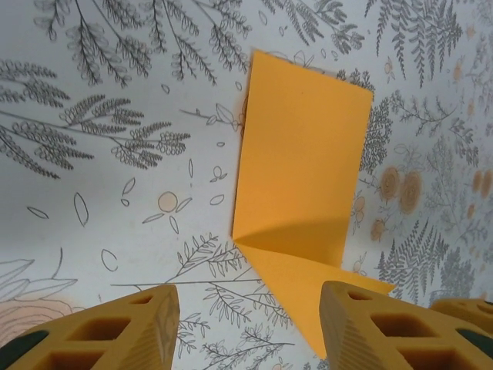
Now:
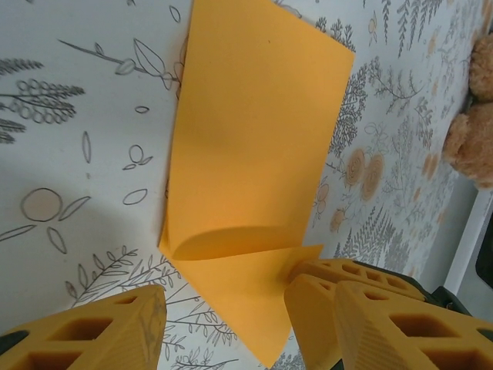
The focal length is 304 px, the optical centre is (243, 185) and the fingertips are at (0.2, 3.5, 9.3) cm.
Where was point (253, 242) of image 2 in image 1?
[300, 240]
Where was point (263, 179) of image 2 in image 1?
[304, 191]
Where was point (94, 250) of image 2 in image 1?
[193, 234]
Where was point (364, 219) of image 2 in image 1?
[408, 231]
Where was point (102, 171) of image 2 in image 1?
[198, 182]
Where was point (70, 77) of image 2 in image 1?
[184, 128]
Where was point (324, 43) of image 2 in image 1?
[345, 88]
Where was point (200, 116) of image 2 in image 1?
[256, 146]
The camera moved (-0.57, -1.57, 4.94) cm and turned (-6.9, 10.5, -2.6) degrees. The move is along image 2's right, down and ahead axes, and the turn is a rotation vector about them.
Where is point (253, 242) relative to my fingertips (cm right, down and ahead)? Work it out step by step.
Same point in image 1: (300, 240)
Lens distortion: small
With the camera's turn undone = (300, 240) rotated by (6.9, -10.5, 2.6) degrees = (242, 203)
Shift in y = 203 - 242 = -39 px
Pixels from centre = 203 - 185 = 18 px
Depth = (focal length · move down - pixels from centre · move ahead) / shift = (304 · (-1.57) - 18 · 4.94) / (-39) = (-477.28 - 88.92) / (-39) = -566.2 / (-39) = 14.5 cm
Right of the camera = (x - centre x) · depth / focal length = (253 - 243) · 14.5 / 304 = 0.5 cm
Down from the camera = (y - centre y) · depth / focal length = (242 - 185) · 14.5 / 304 = 2.7 cm
Offset = (right, down, depth) - fingertips = (0.5, 2.7, 14.5) - (0.2, 3.5, 9.3) = (0.3, -0.8, 5.2) cm
Between the fingers? no
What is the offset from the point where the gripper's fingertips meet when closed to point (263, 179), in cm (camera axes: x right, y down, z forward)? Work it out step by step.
Same point in image 1: (304, 191)
Lens distortion: small
With the camera's turn undone = (304, 191) rotated by (6.9, -10.5, 2.6) degrees = (248, 156)
Shift in y = 156 - 179 = -23 px
Pixels from centre = 156 - 185 = -29 px
Depth = (focal length · move down - pixels from centre · move ahead) / shift = (304 · (-1.57) - (-29) · 4.94) / (-23) = (-477.28 - (-143.26)) / (-23) = -334.02 / (-23) = 14.5 cm
Right of the camera = (x - centre x) · depth / focal length = (263 - 243) · 14.5 / 304 = 1.0 cm
Down from the camera = (y - centre y) · depth / focal length = (179 - 185) · 14.5 / 304 = -0.3 cm
Offset = (right, down, depth) - fingertips = (1.0, -0.3, 14.5) - (0.2, 3.5, 9.3) = (0.8, -3.8, 5.2) cm
Between the fingers? no
